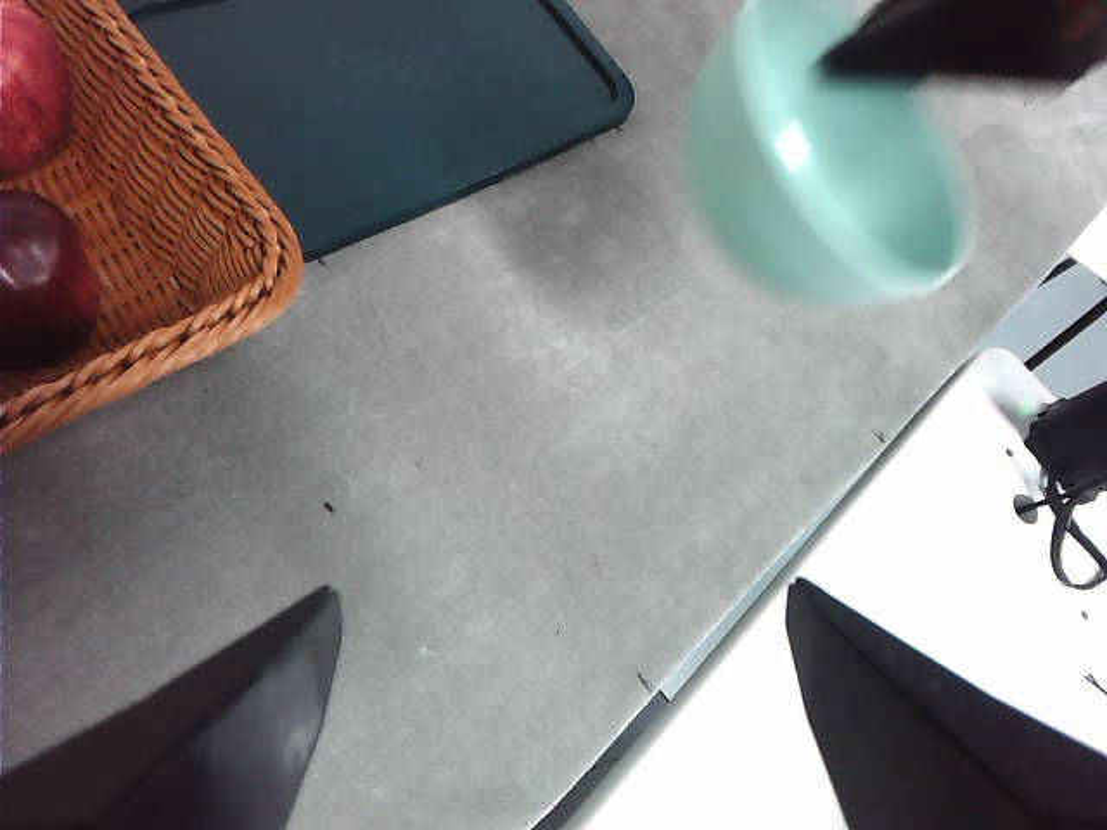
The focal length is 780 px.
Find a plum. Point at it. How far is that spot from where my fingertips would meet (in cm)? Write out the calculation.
Where the fingertips would meet: at (572, 604), depth ≈ 12.3 cm
Plum: at (44, 277), depth ≈ 27.1 cm
Ahead = object depth - fingertip depth = 27.1 - 12.3 = 14.8 cm
Right of the fingertips ≈ -18.0 cm
Down from the fingertips ≈ -7.7 cm
Straight-line distance = √(ahead² + right² + down²) = √(14.8² + (-18.0)² + (-7.7)²) = 24.5 cm
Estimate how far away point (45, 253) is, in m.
0.27
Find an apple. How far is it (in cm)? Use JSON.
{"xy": [26, 87], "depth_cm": 28.5}
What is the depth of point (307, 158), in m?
0.40
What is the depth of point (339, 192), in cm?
39.4
